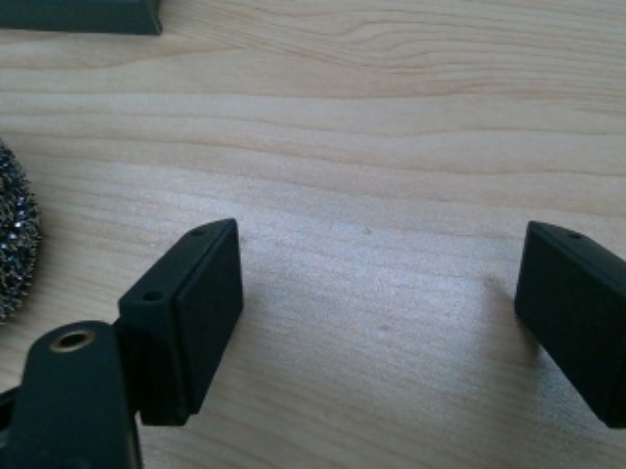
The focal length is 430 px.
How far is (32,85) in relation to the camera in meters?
0.148

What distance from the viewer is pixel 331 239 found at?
0.114 metres

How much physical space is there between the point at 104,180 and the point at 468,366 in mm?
111

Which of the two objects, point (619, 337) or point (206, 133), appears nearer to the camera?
point (619, 337)

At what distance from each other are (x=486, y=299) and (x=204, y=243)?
0.226 feet

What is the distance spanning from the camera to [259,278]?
110 millimetres

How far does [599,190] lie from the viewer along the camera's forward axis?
11.7 centimetres

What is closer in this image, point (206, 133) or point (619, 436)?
point (619, 436)

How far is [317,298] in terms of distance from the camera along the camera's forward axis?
106mm

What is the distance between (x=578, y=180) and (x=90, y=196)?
140mm

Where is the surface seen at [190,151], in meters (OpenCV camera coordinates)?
(-0.036, -0.025, 0.130)

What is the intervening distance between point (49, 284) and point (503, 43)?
0.161 metres

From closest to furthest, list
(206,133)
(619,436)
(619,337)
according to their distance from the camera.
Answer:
1. (619,337)
2. (619,436)
3. (206,133)

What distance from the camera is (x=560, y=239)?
0.254ft

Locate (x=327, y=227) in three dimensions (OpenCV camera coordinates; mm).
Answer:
(4, -2, 116)

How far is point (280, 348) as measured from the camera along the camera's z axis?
0.101 metres

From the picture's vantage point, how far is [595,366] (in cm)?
6.6
